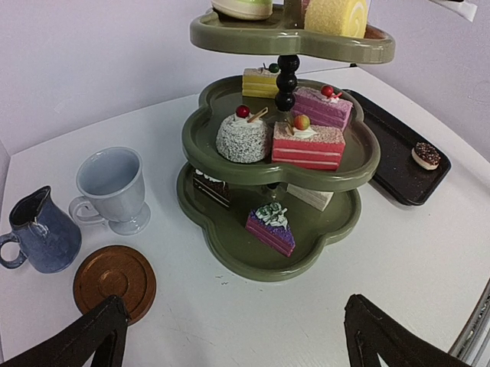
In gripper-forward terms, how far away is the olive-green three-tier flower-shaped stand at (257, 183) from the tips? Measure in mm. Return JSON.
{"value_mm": 143}
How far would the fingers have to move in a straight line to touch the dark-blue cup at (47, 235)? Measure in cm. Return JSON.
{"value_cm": 28.9}
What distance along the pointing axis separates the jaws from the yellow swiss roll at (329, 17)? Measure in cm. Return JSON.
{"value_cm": 13.7}
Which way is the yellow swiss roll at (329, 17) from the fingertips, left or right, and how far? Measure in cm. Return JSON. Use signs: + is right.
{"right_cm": 6.9}
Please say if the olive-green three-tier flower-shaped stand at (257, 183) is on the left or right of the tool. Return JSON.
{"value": "right"}
